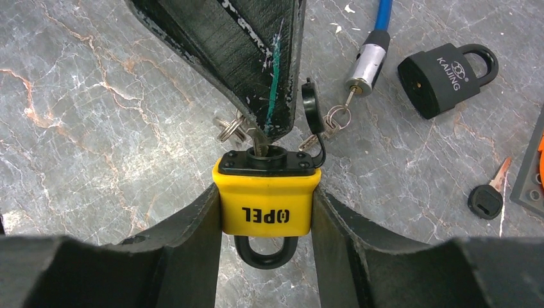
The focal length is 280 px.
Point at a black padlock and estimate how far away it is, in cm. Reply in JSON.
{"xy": [442, 74], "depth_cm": 23.1}
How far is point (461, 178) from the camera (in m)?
0.244
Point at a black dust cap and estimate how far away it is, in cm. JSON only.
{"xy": [309, 99], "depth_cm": 11.7}
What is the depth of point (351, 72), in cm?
23.9
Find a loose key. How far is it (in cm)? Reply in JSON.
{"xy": [484, 200], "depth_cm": 23.6}
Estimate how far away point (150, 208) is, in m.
0.227
